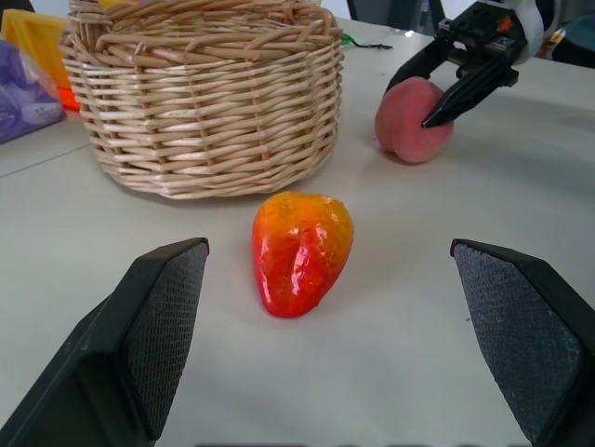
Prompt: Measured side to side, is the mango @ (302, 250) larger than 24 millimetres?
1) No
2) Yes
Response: 2) Yes

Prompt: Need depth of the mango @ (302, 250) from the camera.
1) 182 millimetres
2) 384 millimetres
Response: 1) 182 millimetres

